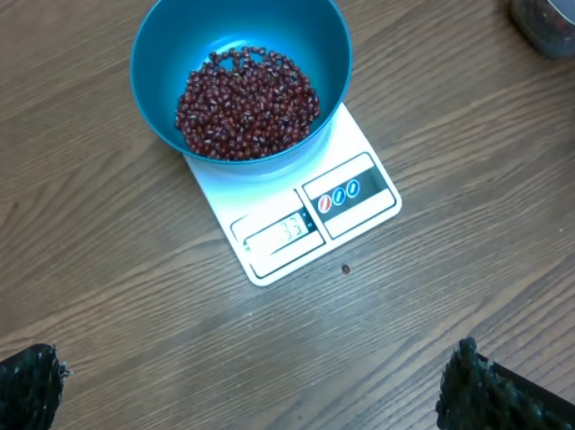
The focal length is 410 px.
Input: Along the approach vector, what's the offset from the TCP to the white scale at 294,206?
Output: 261 mm
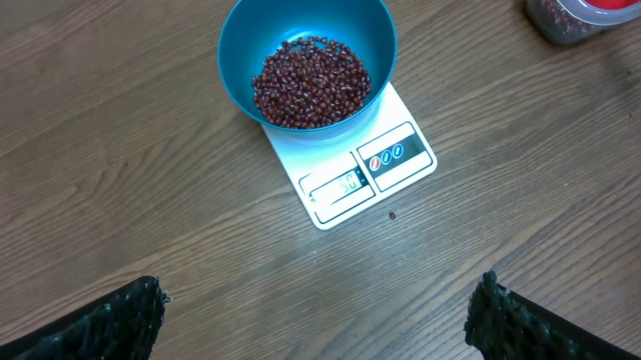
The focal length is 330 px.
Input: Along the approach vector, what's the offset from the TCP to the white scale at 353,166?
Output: 258 mm
